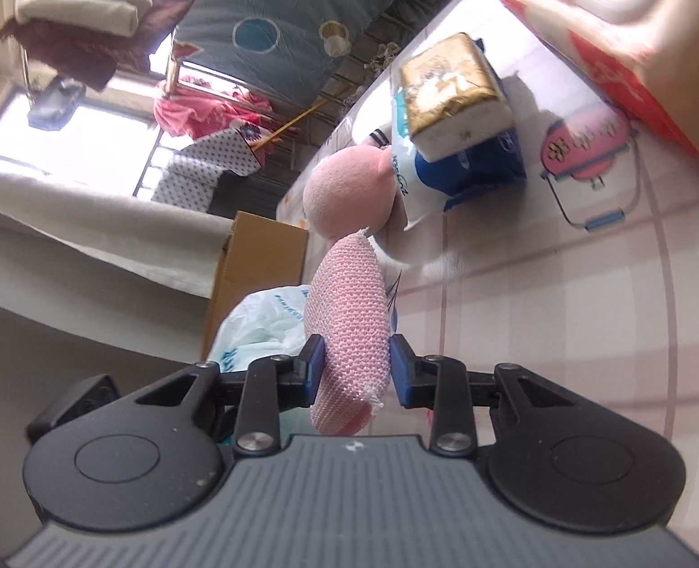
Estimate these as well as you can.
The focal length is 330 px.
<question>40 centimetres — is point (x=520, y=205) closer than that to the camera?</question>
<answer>yes</answer>
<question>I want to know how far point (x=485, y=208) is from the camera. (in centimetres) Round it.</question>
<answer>It's 20 centimetres away.</answer>
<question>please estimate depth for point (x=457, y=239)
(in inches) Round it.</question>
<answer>It's about 9 inches away.</answer>
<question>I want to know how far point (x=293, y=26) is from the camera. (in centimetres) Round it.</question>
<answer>Around 114 centimetres.</answer>
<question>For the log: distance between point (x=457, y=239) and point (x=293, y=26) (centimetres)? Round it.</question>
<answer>About 146 centimetres apart.</answer>
